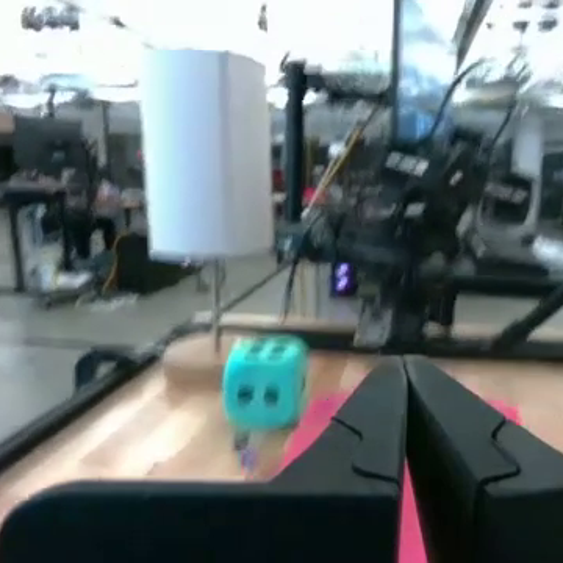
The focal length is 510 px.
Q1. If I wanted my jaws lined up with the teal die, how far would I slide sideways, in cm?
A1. 10.9 cm left or so.

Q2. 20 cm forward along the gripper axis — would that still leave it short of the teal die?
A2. Yep

